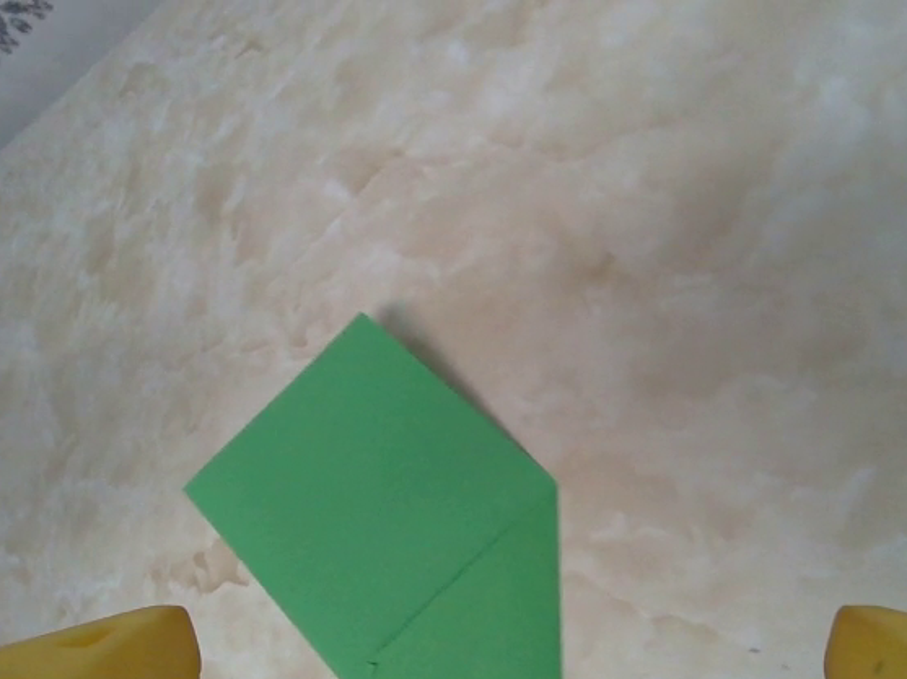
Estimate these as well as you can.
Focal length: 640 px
the paper plane at (x=416, y=564) lateral side relative to the gripper	Left
the paper plane at (x=416, y=564) forward distance from tips along the approach axis	10cm
